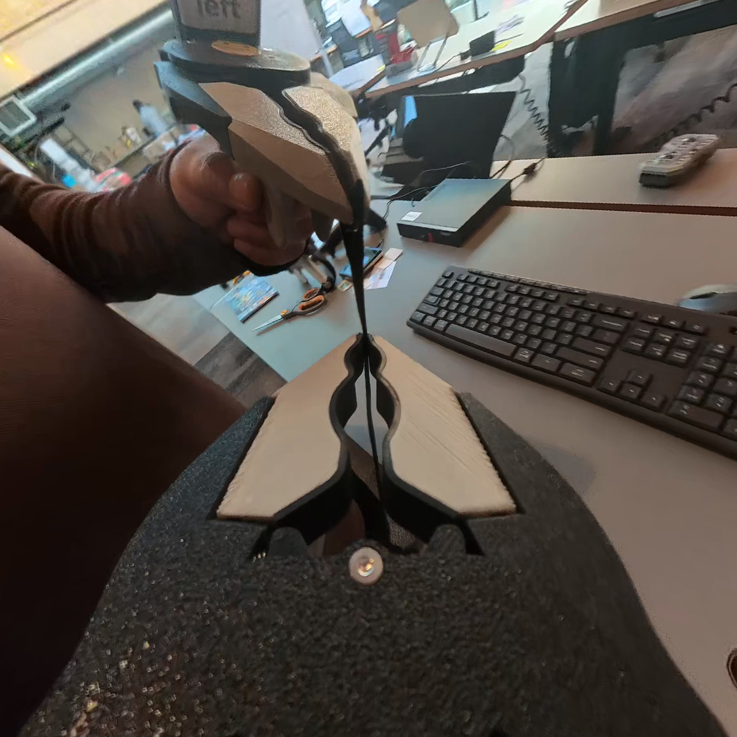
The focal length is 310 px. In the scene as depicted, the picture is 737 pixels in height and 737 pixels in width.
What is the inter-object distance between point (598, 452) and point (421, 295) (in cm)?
37.8

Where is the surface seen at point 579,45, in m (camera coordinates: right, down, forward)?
(1.081, -1.651, 1.582)

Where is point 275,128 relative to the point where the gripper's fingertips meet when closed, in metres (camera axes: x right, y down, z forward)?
(-0.037, -0.082, -0.029)

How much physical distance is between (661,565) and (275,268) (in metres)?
0.409

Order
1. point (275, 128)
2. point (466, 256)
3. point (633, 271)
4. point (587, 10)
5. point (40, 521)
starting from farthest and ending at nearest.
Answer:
point (587, 10) → point (466, 256) → point (633, 271) → point (40, 521) → point (275, 128)

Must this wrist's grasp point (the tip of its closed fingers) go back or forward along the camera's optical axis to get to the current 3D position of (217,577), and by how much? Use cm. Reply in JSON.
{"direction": "back", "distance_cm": 10.2}

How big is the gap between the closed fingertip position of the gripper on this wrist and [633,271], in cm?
49.2

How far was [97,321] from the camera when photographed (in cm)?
22.6

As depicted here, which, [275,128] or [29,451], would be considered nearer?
[275,128]

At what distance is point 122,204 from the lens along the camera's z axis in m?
0.257

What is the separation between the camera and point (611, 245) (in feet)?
1.589

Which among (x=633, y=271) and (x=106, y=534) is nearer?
(x=106, y=534)

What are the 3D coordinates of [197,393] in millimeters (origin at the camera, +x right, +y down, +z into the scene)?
(-149, 22, 270)

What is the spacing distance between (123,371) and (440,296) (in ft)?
1.480

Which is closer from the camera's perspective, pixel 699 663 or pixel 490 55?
pixel 699 663

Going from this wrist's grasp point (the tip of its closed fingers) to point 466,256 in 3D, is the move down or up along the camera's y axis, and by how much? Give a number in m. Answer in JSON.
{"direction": "up", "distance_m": 0.208}

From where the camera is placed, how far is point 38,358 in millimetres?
176

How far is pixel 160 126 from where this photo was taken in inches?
192.39

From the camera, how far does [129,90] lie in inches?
183.41

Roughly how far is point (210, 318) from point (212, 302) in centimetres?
171.6

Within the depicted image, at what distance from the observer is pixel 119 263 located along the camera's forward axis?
0.279m

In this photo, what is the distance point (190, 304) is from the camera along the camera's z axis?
3099mm

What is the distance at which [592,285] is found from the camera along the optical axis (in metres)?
0.455

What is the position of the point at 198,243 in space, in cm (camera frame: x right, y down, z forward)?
(-14.1, -10.3, 25.5)

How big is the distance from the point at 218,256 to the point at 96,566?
0.747 feet

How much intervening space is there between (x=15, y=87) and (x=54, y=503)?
707.8 centimetres

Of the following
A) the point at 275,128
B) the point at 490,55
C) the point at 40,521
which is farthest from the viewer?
the point at 490,55
